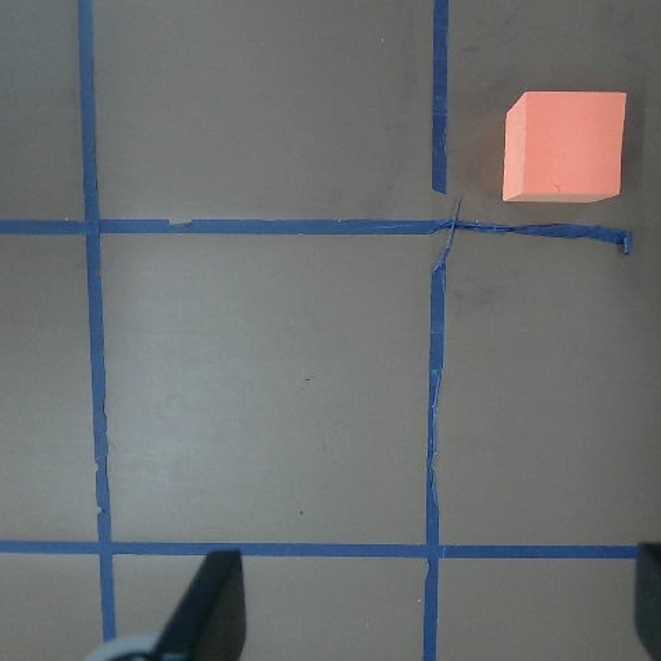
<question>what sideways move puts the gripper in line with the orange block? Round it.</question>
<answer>9 cm right</answer>
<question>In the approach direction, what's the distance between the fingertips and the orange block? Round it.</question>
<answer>24 cm</answer>
